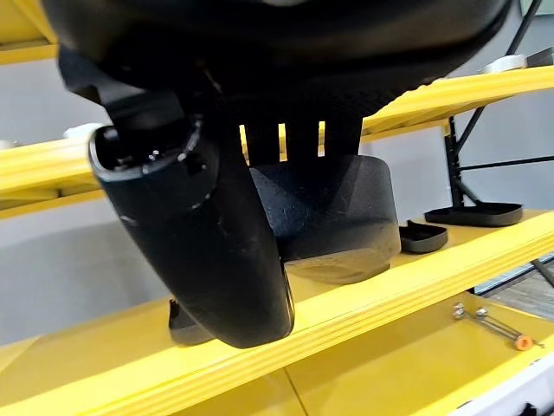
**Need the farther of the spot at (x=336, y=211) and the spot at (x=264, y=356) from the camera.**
That would be the spot at (x=264, y=356).

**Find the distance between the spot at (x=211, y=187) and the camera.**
The depth is 5.8 centimetres.

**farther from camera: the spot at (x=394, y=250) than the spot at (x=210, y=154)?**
Yes

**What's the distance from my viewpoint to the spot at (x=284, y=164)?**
It's roughly 10.0 centimetres from the lens.

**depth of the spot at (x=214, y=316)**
Roughly 7.7 centimetres.

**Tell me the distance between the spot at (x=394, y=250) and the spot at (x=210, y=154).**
Around 8.5 centimetres.

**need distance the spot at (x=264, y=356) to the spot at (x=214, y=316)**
Straight line: 28.2 centimetres.

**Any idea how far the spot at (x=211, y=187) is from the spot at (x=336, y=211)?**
It's about 4.4 centimetres.

